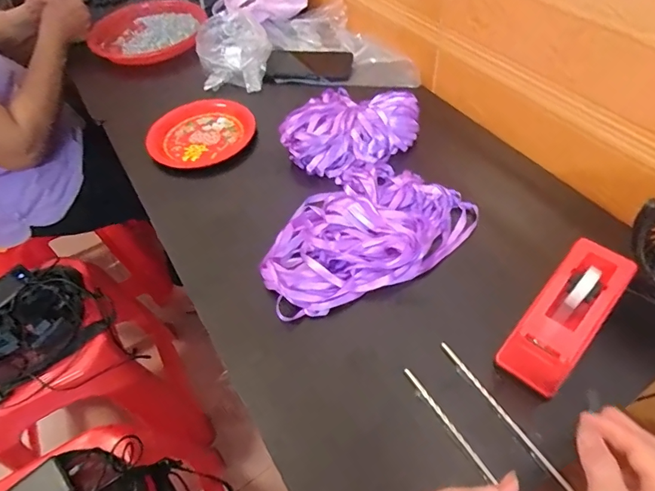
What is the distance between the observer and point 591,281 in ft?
1.338

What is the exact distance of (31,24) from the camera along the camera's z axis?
1071 mm

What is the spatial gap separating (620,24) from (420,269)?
33.5cm

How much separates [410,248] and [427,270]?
0.037 metres

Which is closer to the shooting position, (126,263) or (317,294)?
(317,294)

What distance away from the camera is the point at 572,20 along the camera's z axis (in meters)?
0.484

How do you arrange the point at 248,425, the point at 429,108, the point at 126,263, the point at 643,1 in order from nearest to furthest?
the point at 643,1 → the point at 429,108 → the point at 248,425 → the point at 126,263

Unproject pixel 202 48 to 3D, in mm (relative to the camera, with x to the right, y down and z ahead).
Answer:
(-228, -361, 819)

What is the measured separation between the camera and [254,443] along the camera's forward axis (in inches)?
46.14

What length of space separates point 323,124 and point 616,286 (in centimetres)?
41.8

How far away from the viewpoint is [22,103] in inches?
34.60

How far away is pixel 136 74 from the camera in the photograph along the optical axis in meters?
0.938

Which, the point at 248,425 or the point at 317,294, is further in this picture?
the point at 248,425

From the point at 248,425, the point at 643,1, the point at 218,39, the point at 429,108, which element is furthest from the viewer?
the point at 248,425

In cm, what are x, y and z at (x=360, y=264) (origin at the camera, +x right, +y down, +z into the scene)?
(3.9, 2.3, 52.0)

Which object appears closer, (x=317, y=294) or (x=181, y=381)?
(x=317, y=294)

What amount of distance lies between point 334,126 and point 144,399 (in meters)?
1.036

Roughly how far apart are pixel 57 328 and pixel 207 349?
0.493 metres

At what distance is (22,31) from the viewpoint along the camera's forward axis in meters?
1.104

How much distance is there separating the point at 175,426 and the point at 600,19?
1.257 meters

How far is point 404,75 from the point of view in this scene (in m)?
0.803

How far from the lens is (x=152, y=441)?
1.188 meters

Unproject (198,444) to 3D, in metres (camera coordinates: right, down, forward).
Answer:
(-0.343, 0.530, 1.195)
